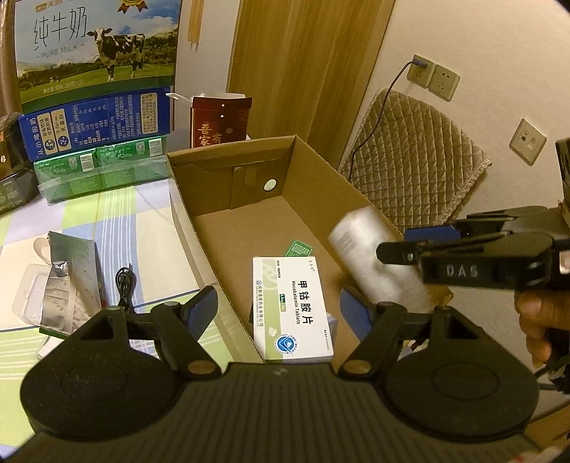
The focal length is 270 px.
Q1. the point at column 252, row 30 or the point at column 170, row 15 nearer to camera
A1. point at column 170, row 15

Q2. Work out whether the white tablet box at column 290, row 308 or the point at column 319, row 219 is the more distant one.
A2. point at column 319, row 219

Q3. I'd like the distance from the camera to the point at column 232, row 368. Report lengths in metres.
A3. 0.060

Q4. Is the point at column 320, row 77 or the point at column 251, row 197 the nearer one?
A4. point at column 251, row 197

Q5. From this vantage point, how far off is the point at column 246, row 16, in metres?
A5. 0.484

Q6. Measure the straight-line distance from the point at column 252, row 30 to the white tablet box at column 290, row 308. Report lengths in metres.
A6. 0.629

